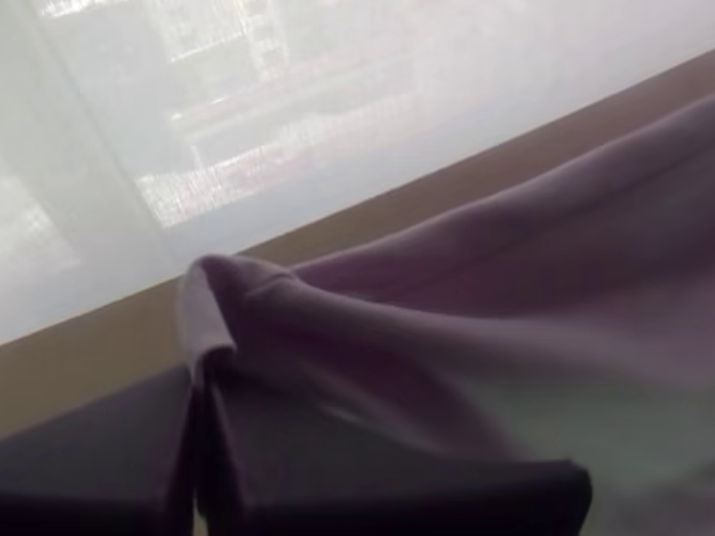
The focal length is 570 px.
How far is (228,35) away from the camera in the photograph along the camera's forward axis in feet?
1.34

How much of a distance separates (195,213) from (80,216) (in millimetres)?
110

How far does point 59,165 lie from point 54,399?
0.28m

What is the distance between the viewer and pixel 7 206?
41.9 cm

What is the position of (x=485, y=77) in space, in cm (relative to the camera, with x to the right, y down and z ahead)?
(13.8, -18.8, 54.6)

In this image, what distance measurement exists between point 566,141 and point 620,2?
41.9cm

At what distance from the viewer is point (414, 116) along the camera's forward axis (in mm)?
546

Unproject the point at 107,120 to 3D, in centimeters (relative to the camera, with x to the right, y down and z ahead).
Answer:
(-19.8, -12.1, 41.2)

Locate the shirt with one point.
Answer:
[599,301]

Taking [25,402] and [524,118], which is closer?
[25,402]

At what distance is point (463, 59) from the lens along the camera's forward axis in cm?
52.0

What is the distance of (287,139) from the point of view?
505 millimetres

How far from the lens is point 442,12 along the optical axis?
0.47 m

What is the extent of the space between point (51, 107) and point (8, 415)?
27.3 cm

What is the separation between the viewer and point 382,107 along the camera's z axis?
521mm

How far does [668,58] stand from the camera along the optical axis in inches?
25.10

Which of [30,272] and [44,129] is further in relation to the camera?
[30,272]

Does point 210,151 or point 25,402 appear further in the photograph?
point 210,151
